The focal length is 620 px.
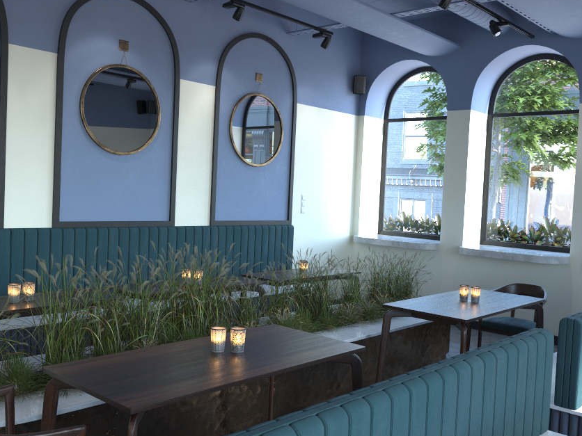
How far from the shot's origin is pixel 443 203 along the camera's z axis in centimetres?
776

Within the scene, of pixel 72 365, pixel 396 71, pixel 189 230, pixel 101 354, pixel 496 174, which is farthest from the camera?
pixel 396 71

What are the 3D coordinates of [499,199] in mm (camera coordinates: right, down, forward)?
(2655, -231, 7767)

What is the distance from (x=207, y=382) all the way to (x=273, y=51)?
549 cm

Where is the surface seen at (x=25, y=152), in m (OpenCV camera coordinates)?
(-2.26, -0.56, 5.34)

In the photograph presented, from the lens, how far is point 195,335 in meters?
4.00

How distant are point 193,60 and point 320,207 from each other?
8.75 ft

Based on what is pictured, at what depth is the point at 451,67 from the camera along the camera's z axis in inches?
302

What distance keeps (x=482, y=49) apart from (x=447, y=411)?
611 cm

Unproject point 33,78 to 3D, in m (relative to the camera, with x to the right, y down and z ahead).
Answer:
(-2.19, -1.19, 5.35)

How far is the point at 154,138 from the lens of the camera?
627cm

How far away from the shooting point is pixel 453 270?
7659 mm

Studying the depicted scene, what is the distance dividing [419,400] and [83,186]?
4.44 m

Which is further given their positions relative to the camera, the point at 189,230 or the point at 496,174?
the point at 496,174

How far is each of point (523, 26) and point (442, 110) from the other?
1614mm

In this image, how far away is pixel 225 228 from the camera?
22.7ft

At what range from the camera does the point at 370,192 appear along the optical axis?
8818mm

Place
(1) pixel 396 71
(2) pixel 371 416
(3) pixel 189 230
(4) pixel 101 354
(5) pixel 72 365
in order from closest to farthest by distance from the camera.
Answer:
(2) pixel 371 416, (5) pixel 72 365, (4) pixel 101 354, (3) pixel 189 230, (1) pixel 396 71

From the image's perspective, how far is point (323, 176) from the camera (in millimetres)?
8212

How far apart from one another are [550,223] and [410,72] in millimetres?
2884

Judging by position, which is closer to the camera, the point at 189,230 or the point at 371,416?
the point at 371,416

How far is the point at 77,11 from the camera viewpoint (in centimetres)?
559

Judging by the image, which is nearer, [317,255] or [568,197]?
[568,197]
